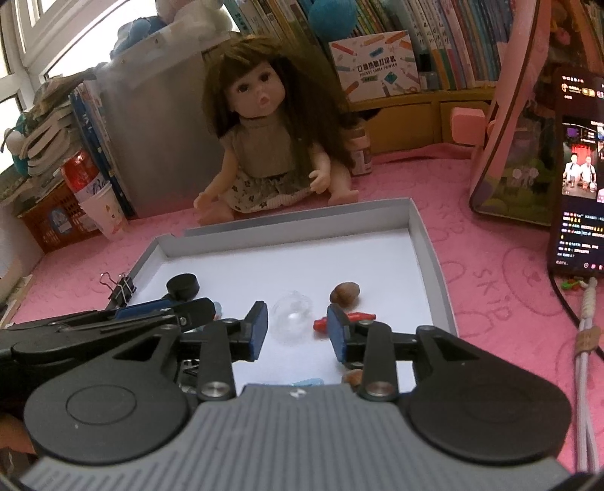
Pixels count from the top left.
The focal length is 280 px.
The range from the camera to point [488, 241] is 9 inches.
Along the camera's viewing axis, point [471, 105] is 13 inches out.
The estimated depth of point [342, 87] from the camera is 14 inches.
Relative to the camera, point [371, 69] sits at a depth of 13 inches.
The vector from point [235, 308] to point [471, 105] has a length of 16 inches.
Between point [419, 108] and point [387, 380], the one that lies farther from the camera is point [419, 108].
The picture puts point [235, 308] at a depth of 10 inches.
